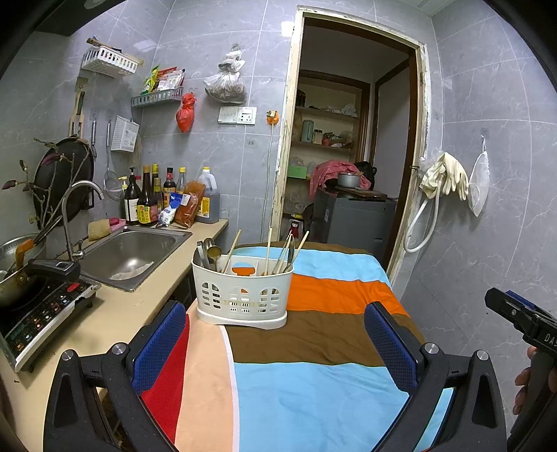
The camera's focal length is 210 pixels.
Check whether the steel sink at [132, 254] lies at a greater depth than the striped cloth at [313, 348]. yes
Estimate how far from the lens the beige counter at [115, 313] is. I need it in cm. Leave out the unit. 35.0
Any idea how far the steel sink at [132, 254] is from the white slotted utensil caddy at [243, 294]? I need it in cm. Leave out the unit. 69.5
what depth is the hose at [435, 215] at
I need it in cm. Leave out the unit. 82.7
